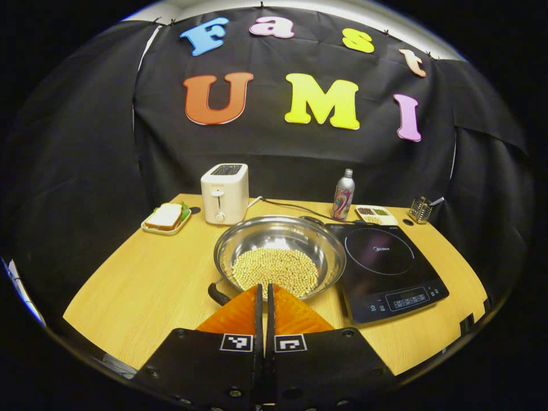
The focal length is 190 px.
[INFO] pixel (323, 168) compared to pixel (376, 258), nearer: pixel (376, 258)
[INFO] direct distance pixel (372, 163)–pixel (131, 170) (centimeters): 110
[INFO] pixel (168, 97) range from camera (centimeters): 58
